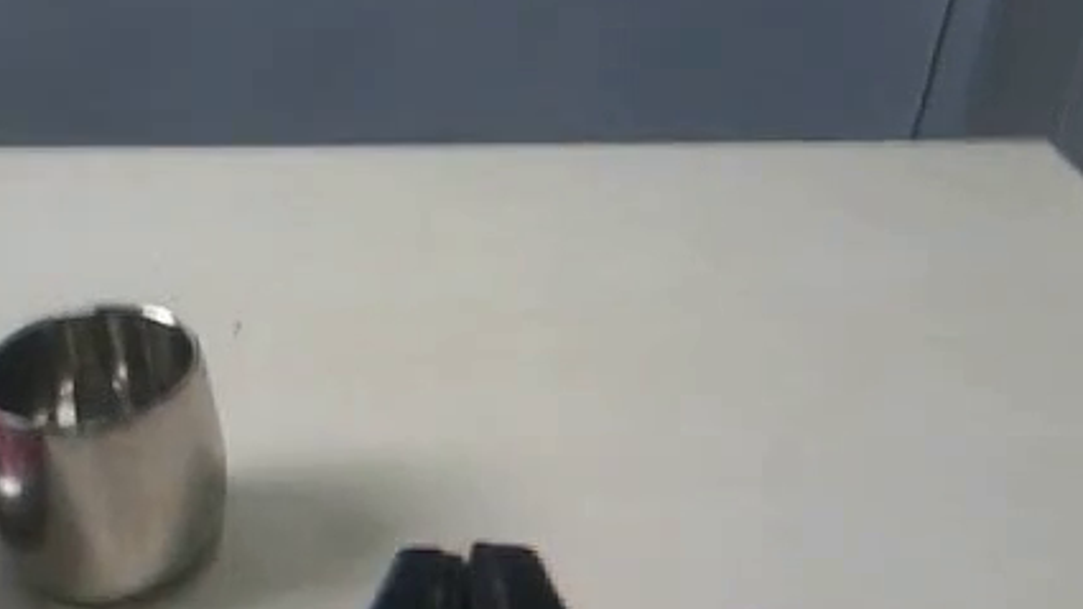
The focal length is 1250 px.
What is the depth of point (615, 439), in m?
0.488
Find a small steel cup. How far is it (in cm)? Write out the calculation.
Pixel: (105, 467)
Edge pixels: (69, 313), (135, 594)
Size in pixels = √((135 - 69)² + (594 - 313)²) = 289 px
Real size ≈ 9.3 cm
Distance from the camera = focal length × real size / size in pixels = 1250 × 9.3 / 289 = 40.2 cm
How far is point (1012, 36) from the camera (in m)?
0.973
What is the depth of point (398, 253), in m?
0.602
